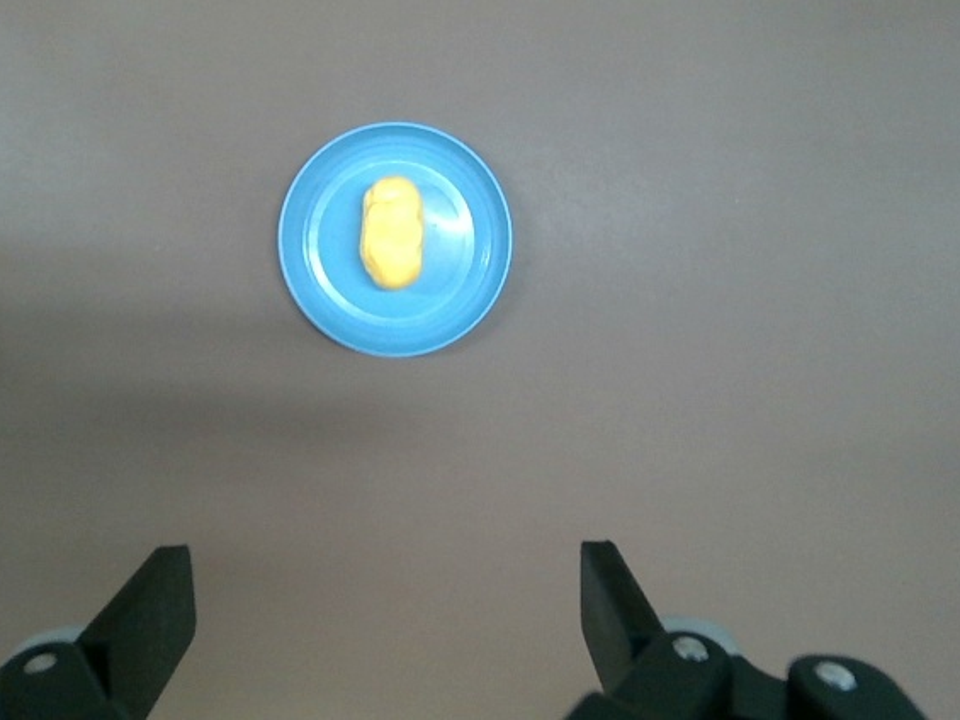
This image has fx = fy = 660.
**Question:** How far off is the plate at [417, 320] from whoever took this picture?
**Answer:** 0.572 m, roughly.

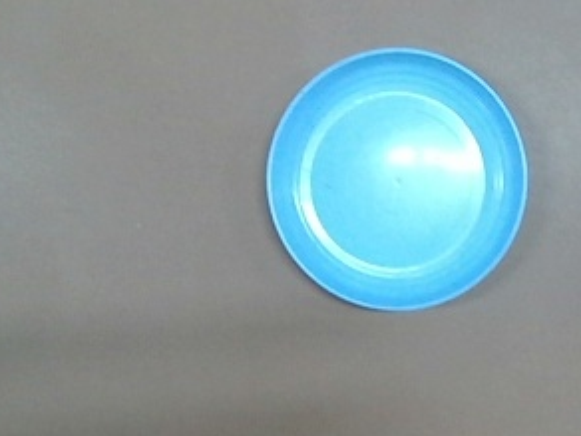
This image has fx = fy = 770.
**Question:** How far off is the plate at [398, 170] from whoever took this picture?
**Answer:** 0.599 m, roughly.

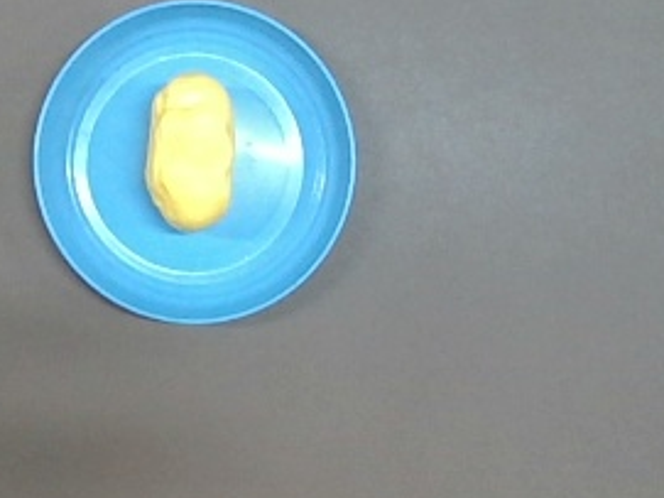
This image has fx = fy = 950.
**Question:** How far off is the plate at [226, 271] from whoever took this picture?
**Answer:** 0.600 m, roughly.

